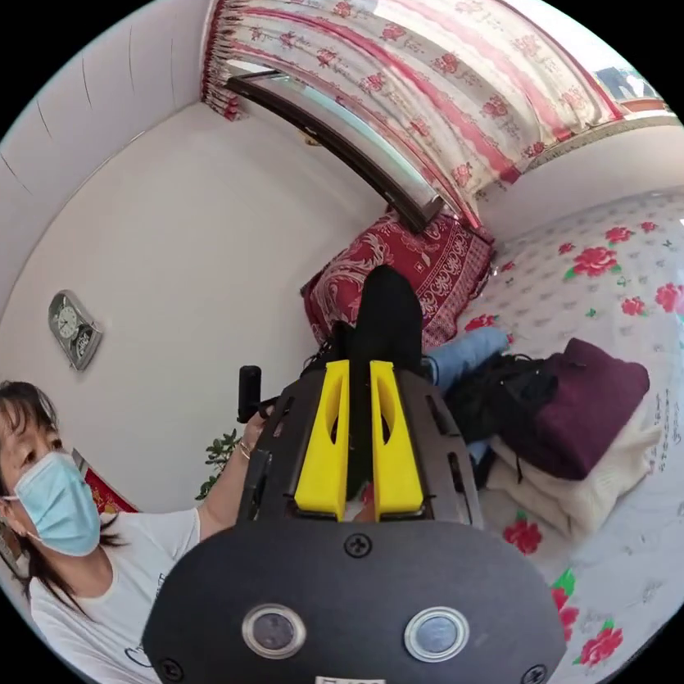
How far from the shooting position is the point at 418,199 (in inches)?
47.51

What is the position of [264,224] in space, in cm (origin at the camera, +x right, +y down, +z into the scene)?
(-51.8, -80.7, 141.4)

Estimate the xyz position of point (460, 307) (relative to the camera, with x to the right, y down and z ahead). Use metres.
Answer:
(0.613, -0.189, 1.097)

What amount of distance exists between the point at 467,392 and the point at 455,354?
0.295 feet

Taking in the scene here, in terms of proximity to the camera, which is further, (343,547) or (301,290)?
(301,290)

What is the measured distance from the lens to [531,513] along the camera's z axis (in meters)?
0.313

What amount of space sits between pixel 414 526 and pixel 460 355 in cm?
49.6

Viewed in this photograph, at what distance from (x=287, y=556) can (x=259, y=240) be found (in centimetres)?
163.6

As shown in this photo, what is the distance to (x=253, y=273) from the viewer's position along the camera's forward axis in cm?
139.6

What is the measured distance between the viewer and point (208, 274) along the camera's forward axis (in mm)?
1261

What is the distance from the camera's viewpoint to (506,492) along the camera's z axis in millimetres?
401

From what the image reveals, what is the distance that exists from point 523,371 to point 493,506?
0.346 meters

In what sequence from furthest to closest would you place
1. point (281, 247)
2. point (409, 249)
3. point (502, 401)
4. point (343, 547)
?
point (281, 247)
point (409, 249)
point (502, 401)
point (343, 547)

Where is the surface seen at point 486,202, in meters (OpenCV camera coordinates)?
(0.905, -0.914, 1.159)

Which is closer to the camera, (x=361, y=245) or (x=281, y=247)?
(x=361, y=245)

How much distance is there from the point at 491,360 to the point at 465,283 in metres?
0.836

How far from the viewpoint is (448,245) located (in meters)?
1.223

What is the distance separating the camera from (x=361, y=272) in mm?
1121

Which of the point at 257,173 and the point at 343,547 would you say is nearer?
the point at 343,547

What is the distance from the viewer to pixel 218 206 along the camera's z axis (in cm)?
125.3

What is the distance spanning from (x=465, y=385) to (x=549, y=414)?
195 mm

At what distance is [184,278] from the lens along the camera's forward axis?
117.5 cm

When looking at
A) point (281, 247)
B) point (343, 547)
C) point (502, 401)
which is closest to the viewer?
point (343, 547)
